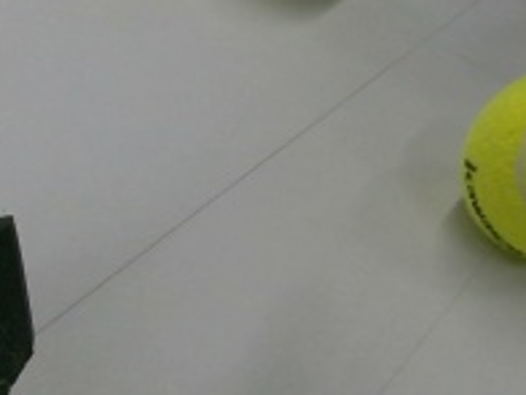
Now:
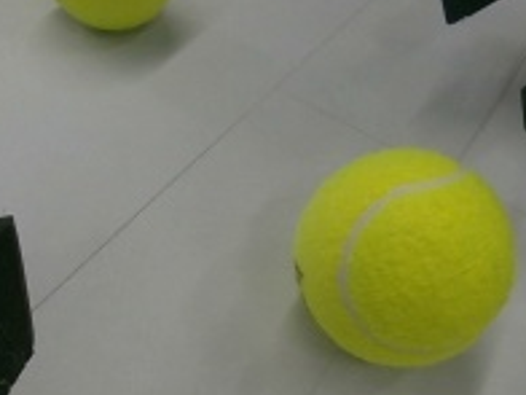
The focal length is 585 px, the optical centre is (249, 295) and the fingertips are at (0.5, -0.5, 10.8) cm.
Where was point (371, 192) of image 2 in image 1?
out of view
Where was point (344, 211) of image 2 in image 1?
out of view
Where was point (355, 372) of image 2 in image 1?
[507, 271]
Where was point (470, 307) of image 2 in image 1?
out of view
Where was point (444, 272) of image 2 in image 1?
out of view
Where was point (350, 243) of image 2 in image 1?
out of view
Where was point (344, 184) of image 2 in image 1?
[525, 86]
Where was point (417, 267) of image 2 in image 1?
out of view
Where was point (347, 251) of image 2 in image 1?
out of view
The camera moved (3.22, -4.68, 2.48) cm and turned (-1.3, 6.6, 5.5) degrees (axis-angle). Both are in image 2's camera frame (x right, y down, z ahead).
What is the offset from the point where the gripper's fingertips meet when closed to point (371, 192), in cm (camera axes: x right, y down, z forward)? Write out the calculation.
In image 1: out of view, so can't triangulate
Depth ≈ 16.2 cm
Right of the camera = (x − centre x) × depth / focal length = (371 − 249) × 16.2 / 585 = 3.4 cm
Down from the camera = (y − centre y) × depth / focal length = (192 − 295) × 16.2 / 585 = -2.9 cm
From the fingertips = (right, down, depth) − fingertips = (3.4, -2.9, 16.2) − (0.5, -0.5, 10.8) = (2.9, -2.4, 5.4) cm
Is that point where the fingertips would close? no
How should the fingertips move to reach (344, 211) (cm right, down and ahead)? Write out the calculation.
In image 1: out of view, so can't triangulate
Depth ≈ 16.4 cm
Right of the camera = (x − centre x) × depth / focal length = (344 − 249) × 16.4 / 585 = 2.7 cm
Down from the camera = (y − centre y) × depth / focal length = (211 − 295) × 16.4 / 585 = -2.4 cm
From the fingertips = (right, down, depth) − fingertips = (2.7, -2.4, 16.4) − (0.5, -0.5, 10.8) = (2.2, -1.9, 5.6) cm
Is that point where the fingertips would close? no
